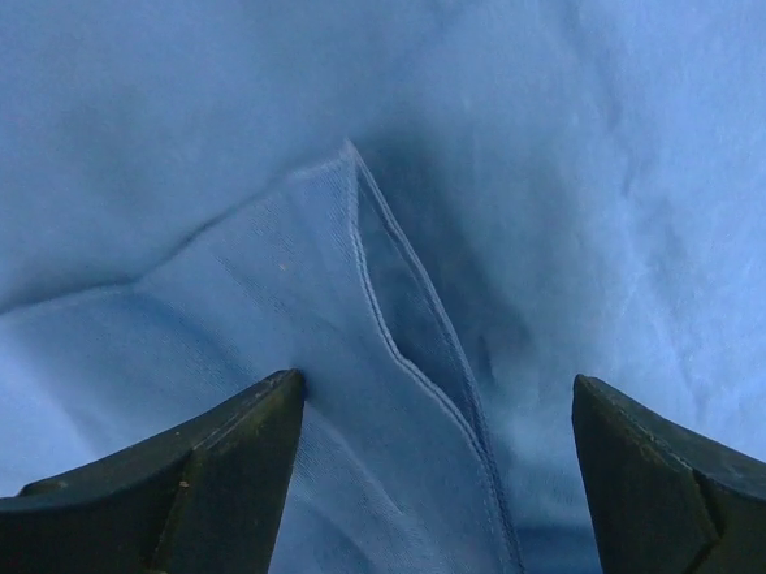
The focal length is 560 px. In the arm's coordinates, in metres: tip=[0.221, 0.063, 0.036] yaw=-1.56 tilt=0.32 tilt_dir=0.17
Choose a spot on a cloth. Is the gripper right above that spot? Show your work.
Cloth: pixel (684, 175)
Going straight down, the gripper lands at: (437, 359)
Gap right in the picture ≈ 0.062 m
Gap up in the picture ≈ 0.049 m
Picture right, in the arm's axes = (cos(yaw), sin(yaw)) = (cos(-1.56), sin(-1.56)) = (0.011, -1.000)
Picture up, in the arm's axes = (-sin(yaw), cos(yaw)) = (1.000, 0.011)
Move = gap right * picture right + gap up * picture up = 0.062 * (0.011, -1.000) + 0.049 * (1.000, 0.011) = (0.050, -0.061) m
Target = tip + move = (0.221, 0.063) + (0.050, -0.061) = (0.271, 0.002) m
Length of the move = sqrt(0.050^2 + (-0.061)^2) = 0.079 m
Lined up (within 0.02 m)? 0.079 >= 0.02, so no
